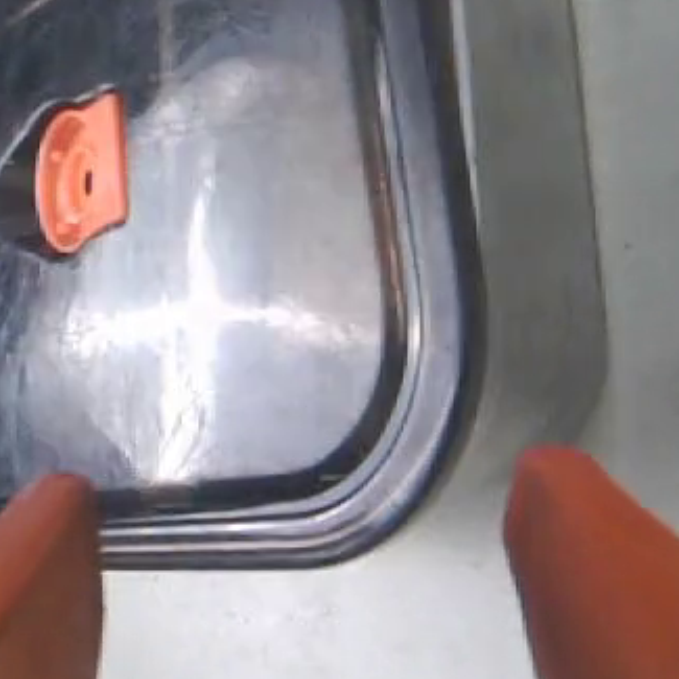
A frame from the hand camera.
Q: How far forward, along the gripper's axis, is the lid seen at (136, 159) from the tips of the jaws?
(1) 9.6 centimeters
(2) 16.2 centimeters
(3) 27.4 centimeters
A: (1)
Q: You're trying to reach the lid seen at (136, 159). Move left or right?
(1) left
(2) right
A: (1)
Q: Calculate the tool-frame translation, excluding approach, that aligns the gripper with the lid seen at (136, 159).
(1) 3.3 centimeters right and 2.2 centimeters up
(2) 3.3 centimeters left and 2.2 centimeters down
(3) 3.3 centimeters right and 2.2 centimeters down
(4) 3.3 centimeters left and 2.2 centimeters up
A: (4)
